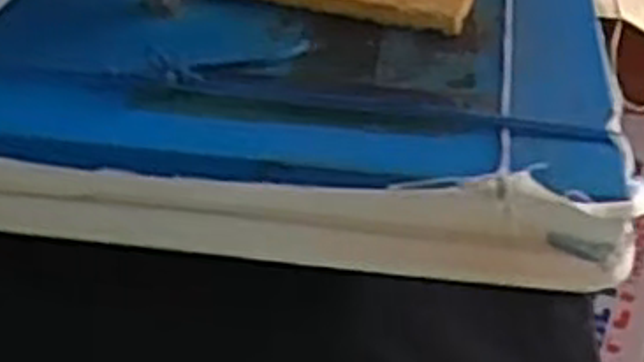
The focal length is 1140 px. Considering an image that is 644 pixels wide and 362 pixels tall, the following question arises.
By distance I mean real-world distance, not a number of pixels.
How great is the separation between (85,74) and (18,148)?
0.053 meters

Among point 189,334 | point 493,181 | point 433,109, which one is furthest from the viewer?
point 189,334

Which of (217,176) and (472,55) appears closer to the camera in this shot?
(217,176)

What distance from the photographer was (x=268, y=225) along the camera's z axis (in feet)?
1.600

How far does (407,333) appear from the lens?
564mm

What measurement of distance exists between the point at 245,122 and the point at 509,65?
0.135m

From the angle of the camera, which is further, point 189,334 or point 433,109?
point 189,334

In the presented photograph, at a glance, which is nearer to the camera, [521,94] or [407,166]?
[407,166]

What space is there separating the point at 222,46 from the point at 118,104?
0.223ft

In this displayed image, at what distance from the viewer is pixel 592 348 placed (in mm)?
551

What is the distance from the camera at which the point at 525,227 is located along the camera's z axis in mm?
472

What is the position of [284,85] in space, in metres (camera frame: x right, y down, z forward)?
(-0.017, -0.044, 0.519)

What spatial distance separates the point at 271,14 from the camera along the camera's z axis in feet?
1.914

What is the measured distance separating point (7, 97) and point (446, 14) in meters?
0.216

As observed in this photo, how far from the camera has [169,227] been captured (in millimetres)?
496

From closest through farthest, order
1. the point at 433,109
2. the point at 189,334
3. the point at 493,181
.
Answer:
the point at 493,181 < the point at 433,109 < the point at 189,334

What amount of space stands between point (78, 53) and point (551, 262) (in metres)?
0.233

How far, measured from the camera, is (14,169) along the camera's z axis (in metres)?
0.486

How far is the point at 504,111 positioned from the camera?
0.509 m

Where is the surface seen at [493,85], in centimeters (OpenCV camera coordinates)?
(8.0, -4.5, 52.8)

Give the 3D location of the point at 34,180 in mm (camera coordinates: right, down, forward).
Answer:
(-120, -1, 489)

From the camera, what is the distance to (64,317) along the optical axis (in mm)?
557

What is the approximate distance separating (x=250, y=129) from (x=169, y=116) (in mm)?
37
